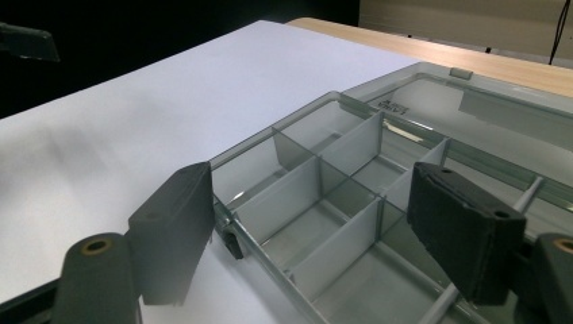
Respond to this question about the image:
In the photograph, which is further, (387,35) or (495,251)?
(387,35)

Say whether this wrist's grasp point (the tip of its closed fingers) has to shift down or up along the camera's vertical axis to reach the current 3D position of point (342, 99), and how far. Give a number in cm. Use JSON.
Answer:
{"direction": "up", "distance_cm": 5.6}

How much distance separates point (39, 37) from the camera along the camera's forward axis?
248 millimetres

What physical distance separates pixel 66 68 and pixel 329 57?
23.58 inches

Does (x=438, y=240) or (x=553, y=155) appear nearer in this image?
(x=438, y=240)

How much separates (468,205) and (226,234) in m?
0.127

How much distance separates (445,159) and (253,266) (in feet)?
0.452

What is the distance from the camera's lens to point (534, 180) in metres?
0.148

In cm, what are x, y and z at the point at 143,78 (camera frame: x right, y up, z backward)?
(-20.6, 12.0, -42.4)

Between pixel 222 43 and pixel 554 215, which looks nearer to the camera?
pixel 554 215

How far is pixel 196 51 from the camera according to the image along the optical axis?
0.475 m

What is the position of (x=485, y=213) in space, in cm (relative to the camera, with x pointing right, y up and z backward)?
(4.5, -1.2, -6.6)

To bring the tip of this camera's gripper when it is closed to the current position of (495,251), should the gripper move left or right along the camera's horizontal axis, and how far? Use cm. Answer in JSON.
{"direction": "right", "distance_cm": 3.8}

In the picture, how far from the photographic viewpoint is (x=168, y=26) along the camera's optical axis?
745 millimetres

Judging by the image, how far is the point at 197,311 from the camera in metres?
0.164

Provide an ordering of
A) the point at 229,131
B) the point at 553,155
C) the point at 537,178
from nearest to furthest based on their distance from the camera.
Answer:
the point at 537,178
the point at 553,155
the point at 229,131

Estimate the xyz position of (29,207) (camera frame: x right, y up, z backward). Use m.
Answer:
(-0.222, -0.040, -0.252)

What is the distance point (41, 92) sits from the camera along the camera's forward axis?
0.625 meters

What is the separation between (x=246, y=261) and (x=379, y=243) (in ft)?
0.267

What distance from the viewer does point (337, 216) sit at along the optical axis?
0.197m

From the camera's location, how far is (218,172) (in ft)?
0.659

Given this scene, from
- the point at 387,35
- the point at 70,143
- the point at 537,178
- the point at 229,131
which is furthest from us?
the point at 387,35

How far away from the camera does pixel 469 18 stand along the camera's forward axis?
3.998ft

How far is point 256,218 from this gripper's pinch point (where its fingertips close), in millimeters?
71

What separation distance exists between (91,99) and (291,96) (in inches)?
11.11

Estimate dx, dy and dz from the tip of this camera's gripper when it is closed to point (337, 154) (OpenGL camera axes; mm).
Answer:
(25, 11, -85)

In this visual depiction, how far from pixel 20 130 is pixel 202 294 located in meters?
0.360
